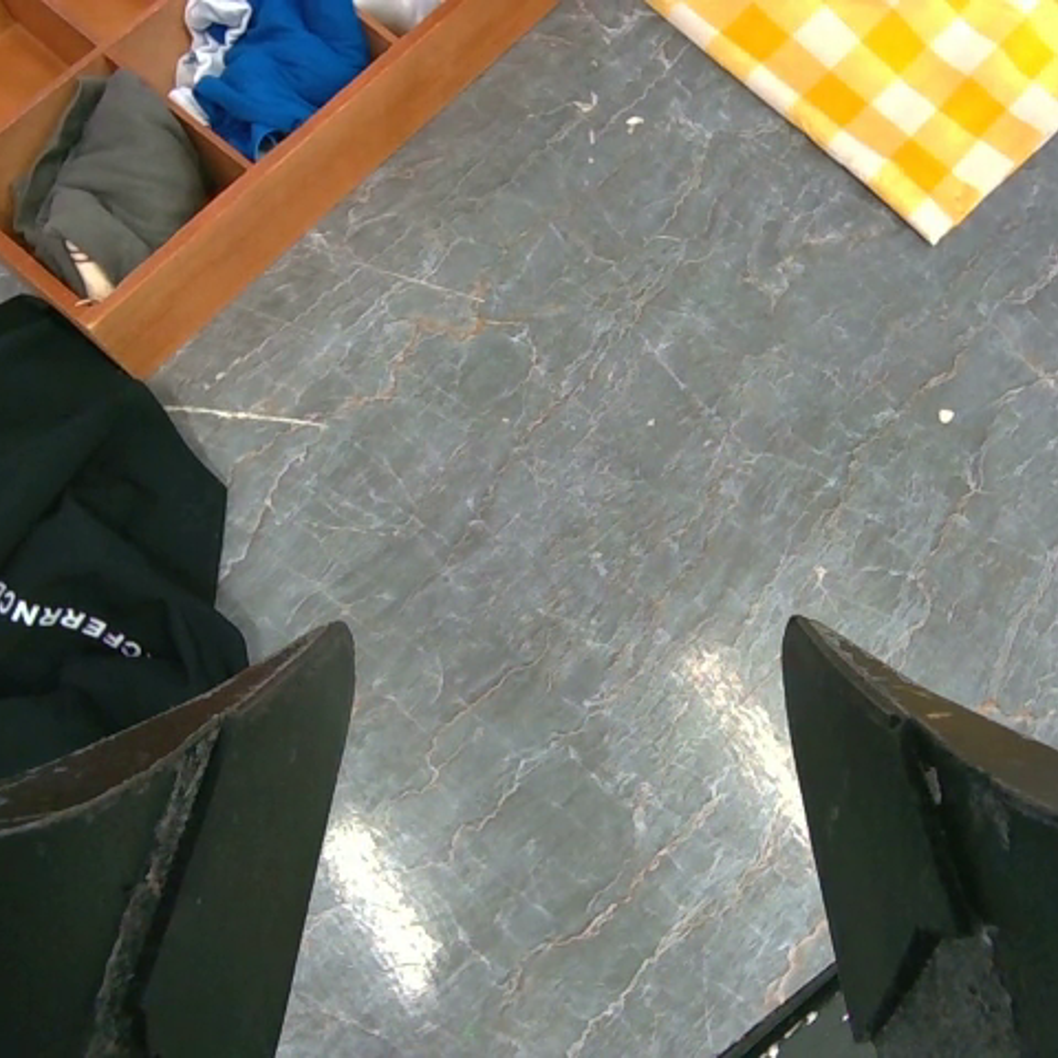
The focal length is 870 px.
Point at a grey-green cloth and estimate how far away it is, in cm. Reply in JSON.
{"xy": [115, 181], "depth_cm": 33.4}
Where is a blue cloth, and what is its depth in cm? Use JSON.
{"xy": [303, 49], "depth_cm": 35.1}
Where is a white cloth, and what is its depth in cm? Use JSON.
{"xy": [203, 60], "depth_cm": 36.1}
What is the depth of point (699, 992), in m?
0.321
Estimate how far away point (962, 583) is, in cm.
37.1
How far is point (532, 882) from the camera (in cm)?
32.5
